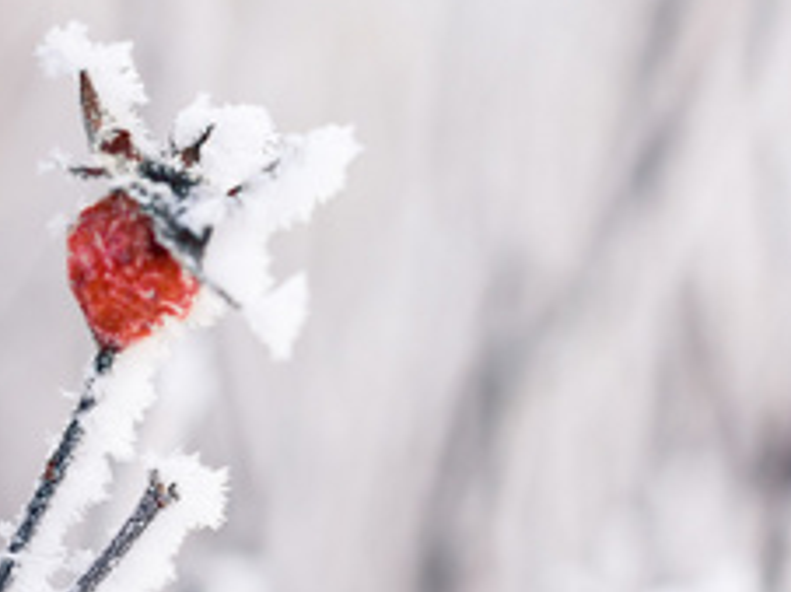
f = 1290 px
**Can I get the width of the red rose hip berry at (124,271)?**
approx. 0.5 in

